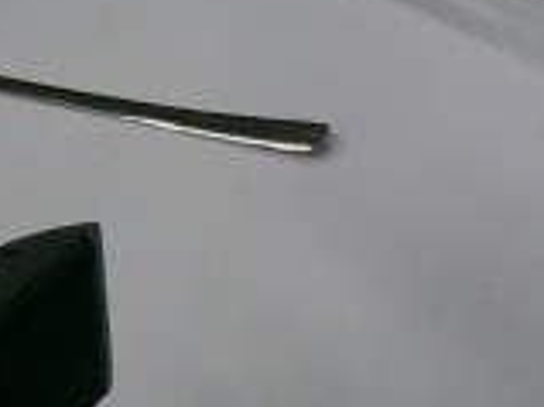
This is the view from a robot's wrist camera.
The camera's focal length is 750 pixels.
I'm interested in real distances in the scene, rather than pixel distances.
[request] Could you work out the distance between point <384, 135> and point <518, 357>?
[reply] 7.1 cm
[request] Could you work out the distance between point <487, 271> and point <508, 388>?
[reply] 2.8 cm
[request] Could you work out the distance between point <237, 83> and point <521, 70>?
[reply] 8.1 cm
